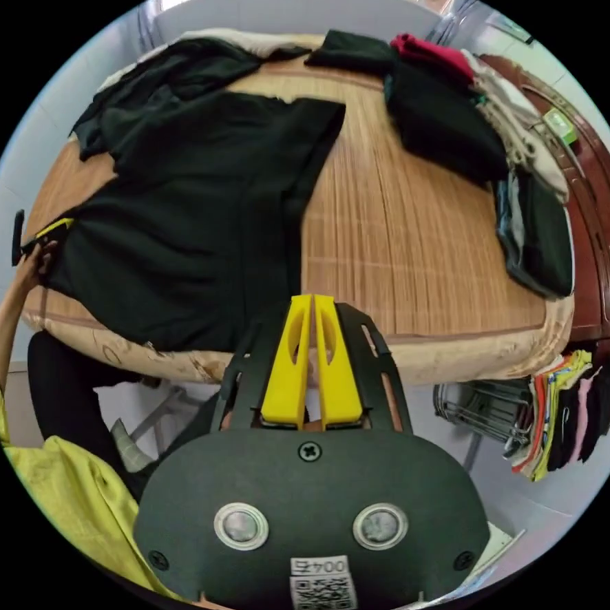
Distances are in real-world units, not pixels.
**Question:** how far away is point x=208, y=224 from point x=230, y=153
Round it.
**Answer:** 5 inches

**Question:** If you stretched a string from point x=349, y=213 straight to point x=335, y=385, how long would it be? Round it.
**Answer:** 10 inches

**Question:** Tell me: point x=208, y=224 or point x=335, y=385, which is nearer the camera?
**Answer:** Point x=335, y=385

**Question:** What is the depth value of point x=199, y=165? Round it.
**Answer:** 9 inches

